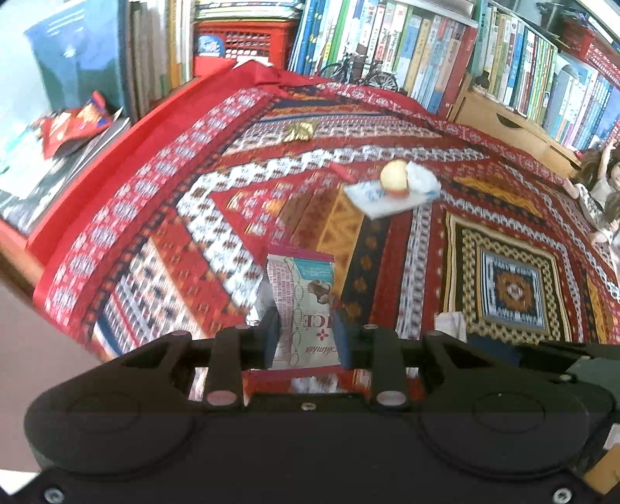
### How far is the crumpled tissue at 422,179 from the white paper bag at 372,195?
0.076m

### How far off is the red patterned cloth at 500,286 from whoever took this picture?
0.300m

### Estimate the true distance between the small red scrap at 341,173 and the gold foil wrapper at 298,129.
0.097m

